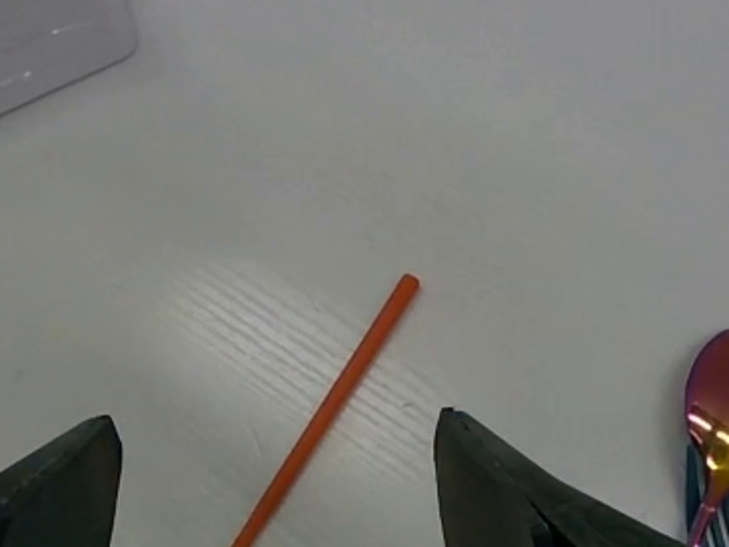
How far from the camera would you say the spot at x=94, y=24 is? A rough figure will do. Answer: Approximately 13 inches
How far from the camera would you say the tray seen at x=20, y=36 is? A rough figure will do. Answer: Approximately 12 inches
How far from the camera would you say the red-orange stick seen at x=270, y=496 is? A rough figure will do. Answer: Approximately 11 inches
